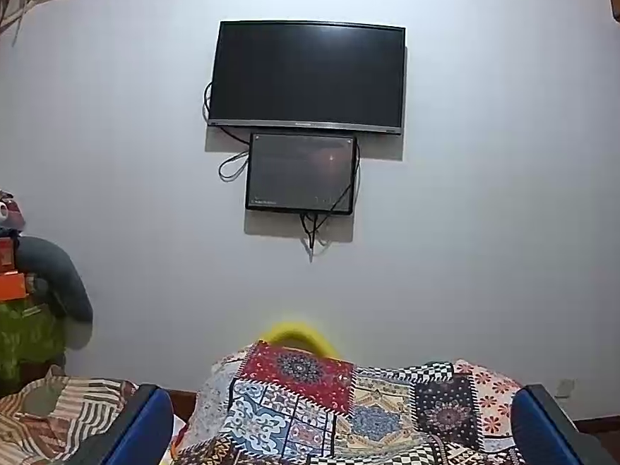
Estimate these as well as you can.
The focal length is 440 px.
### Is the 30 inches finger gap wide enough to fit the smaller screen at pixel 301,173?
yes

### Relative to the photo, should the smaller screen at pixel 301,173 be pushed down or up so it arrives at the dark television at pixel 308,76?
up

